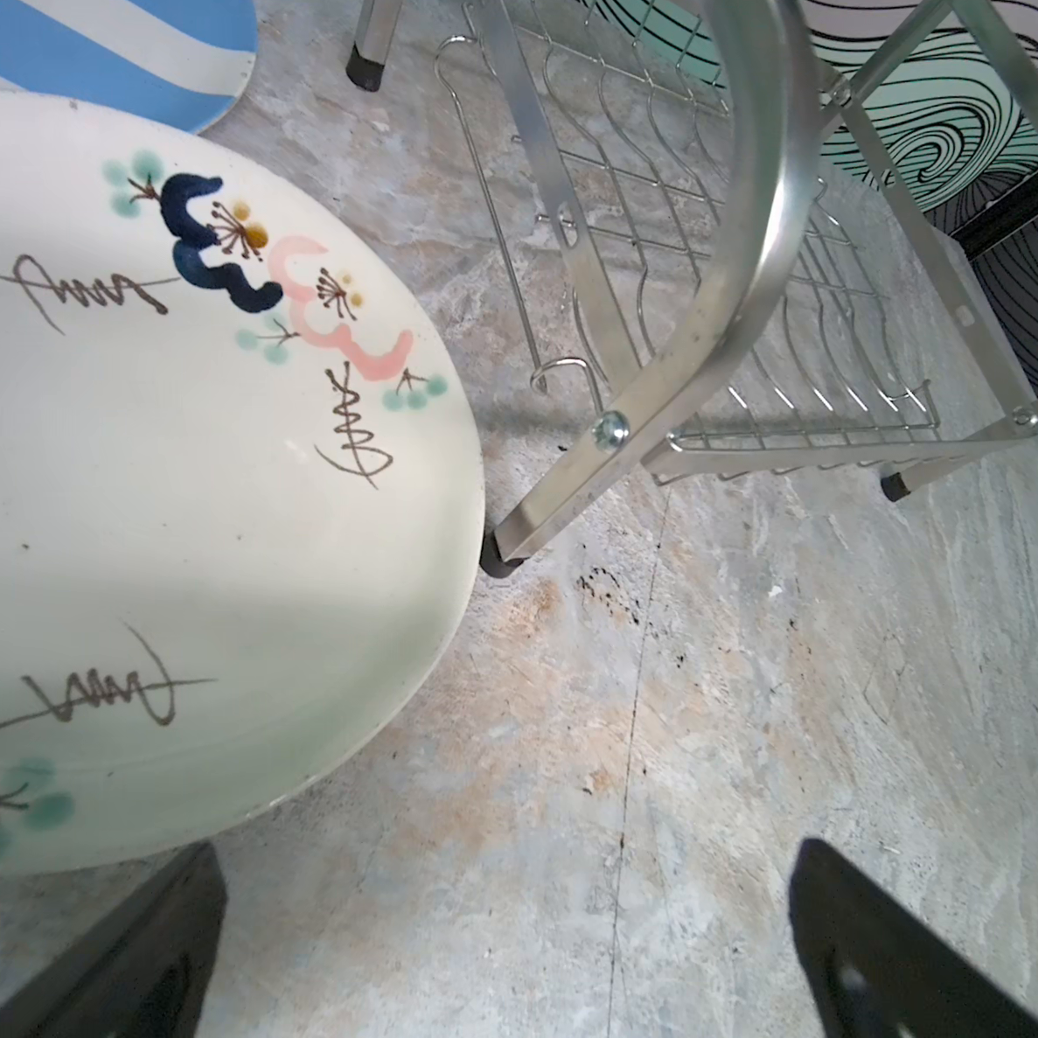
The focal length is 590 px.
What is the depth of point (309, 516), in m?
0.181
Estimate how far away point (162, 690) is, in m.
0.145
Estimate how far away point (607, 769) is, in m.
0.208
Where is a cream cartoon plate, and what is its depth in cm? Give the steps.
Pixel: (84, 475)
Edge pixels: (80, 105), (80, 865)
Size in the image = 865 - 105 = 760 px
Actual size: about 19.4 cm
Distance = focal length * actual size / size in the image = 590 * 19.4 / 760 = 15.1 cm
